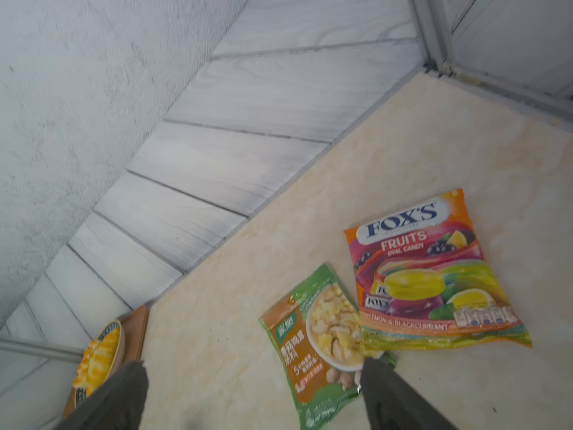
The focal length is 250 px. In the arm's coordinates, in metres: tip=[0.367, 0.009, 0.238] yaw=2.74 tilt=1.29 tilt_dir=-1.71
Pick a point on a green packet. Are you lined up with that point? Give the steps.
Green packet: at (320, 350)
Spot straight below the gripper: (424, 418)
Offset right in the image ≈ -0.084 m
Offset up in the image ≈ 0.064 m
Image right, in the arm's axes = (cos(yaw), sin(yaw)) = (cos(2.74), sin(2.74)) = (-0.920, 0.391)
Image up, in the arm's axes = (-sin(yaw), cos(yaw)) = (-0.391, -0.920)
Move = offset right × image right + offset up × image up = -0.084 × (-0.920, 0.391) + 0.064 × (-0.391, -0.920) = (0.052, -0.092) m
New position = tip + move = (0.367, 0.009) + (0.052, -0.092) = (0.419, -0.083) m
Length of the move = √(0.052² + (-0.092)²) = 0.106 m
Lined up (within 0.02 m)? 0.106 ≥ 0.02, so no
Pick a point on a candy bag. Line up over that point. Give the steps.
Candy bag: at (435, 270)
Spot straight below the gripper: (424, 418)
Offset right in the image ≈ 0.060 m
Offset up in the image ≈ 0.102 m
Image right, in the arm's axes = (cos(yaw), sin(yaw)) = (cos(2.74), sin(2.74)) = (-0.920, 0.391)
Image up, in the arm's axes = (-sin(yaw), cos(yaw)) = (-0.391, -0.920)
Move = offset right × image right + offset up × image up = 0.060 × (-0.920, 0.391) + 0.102 × (-0.391, -0.920) = (-0.095, -0.070) m
New position = tip + move = (0.367, 0.009) + (-0.095, -0.070) = (0.272, -0.061) m
Length of the move = √((-0.095)² + (-0.070)²) = 0.118 m
Lined up to begin with (within 0.02 m)? 0.118 ≥ 0.02, so no
